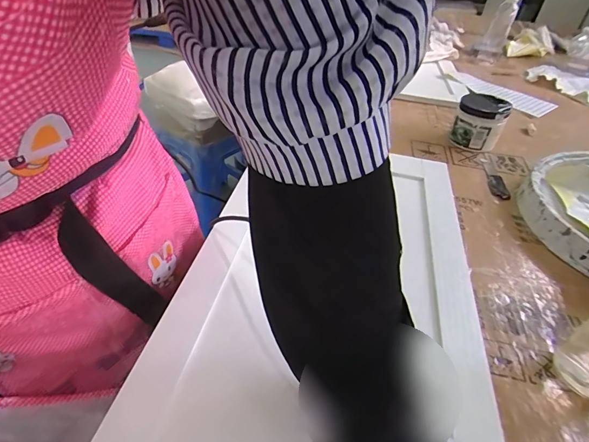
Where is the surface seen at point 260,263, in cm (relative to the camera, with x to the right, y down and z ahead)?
(-2.1, 2.6, 22.4)

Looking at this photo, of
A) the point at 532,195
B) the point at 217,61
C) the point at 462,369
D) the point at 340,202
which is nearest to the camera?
the point at 217,61

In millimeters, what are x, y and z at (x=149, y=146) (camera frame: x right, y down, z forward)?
(-146, -75, 365)

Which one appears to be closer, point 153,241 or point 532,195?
point 153,241

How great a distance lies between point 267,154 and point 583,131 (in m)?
0.80

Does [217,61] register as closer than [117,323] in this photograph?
Yes

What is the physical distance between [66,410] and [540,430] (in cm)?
44.5

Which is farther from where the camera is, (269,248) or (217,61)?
(269,248)

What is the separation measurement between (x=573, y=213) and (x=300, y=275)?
0.43 m

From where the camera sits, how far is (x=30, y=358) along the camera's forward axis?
1.118 feet

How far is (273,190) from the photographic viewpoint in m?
0.19

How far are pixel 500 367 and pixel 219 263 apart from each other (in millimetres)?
289

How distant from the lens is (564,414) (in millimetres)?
307

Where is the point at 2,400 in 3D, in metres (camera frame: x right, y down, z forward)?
(-0.267, 0.165, 0.333)

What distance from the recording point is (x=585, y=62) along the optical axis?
921 mm

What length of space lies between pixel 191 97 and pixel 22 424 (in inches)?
37.79

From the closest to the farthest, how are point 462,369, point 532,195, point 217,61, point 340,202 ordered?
1. point 217,61
2. point 340,202
3. point 462,369
4. point 532,195

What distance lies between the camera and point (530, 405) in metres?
0.31

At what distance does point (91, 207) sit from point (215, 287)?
0.464 feet

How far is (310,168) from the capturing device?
16.6 cm

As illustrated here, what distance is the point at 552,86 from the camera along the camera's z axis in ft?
2.62

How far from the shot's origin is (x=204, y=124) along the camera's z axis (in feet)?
4.01

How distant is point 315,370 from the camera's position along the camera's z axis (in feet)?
0.75
